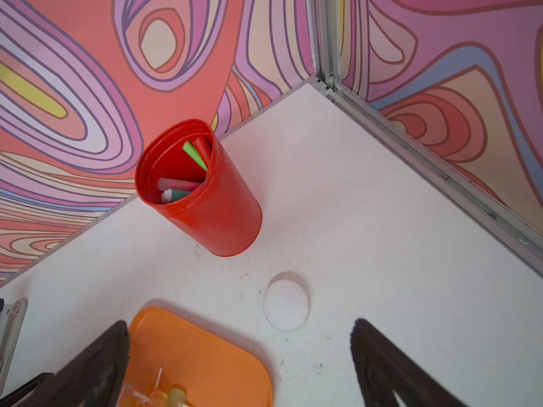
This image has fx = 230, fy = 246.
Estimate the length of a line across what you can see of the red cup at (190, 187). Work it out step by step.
Actual size: about 17.9 cm
Opposite edges: (158, 136), (234, 255)
Apparent size = sqrt((234 - 158)^2 + (255 - 136)^2) = 141 px
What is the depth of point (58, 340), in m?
0.394
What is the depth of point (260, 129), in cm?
44.9
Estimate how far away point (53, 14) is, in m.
0.303
